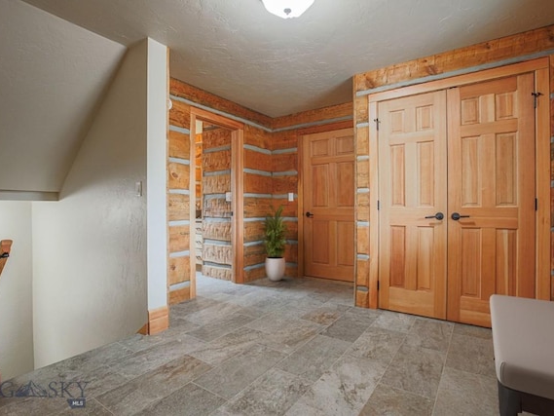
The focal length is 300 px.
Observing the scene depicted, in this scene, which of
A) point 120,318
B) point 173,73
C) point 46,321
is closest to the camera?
point 120,318

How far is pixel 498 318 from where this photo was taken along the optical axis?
4.60 feet

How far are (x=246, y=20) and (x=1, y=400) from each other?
268 cm

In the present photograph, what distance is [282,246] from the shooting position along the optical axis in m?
4.14

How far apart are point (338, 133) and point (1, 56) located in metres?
3.35

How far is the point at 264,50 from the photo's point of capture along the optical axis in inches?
98.7

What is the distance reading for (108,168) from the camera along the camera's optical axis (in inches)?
104

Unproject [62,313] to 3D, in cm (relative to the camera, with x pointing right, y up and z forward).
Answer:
(-235, -116, 331)

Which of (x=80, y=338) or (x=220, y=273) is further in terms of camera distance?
(x=220, y=273)

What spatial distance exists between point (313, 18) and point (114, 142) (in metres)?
1.91

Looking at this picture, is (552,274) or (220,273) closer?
(552,274)

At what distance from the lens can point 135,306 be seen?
241cm

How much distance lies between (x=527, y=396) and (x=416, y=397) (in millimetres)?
689

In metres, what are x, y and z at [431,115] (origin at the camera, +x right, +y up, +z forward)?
(1.39, 0.83, 2.63)

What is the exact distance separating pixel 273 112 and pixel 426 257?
279 centimetres

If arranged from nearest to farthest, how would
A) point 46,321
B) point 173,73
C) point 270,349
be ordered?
point 270,349, point 173,73, point 46,321

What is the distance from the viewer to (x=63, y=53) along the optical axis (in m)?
2.25

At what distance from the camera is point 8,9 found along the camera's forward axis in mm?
1913

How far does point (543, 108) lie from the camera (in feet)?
7.18

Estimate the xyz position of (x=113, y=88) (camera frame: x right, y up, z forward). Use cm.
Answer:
(-143, 105, 263)

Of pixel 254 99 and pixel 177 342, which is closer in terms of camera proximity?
pixel 177 342

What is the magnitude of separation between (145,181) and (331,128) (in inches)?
103

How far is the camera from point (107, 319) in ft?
8.72
